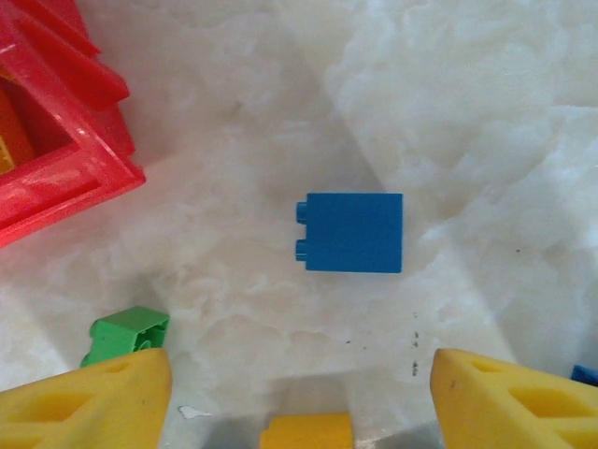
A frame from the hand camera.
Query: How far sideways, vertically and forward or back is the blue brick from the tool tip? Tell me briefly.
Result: Looks like 0.020 meters right, 0.007 meters up and 0.063 meters forward.
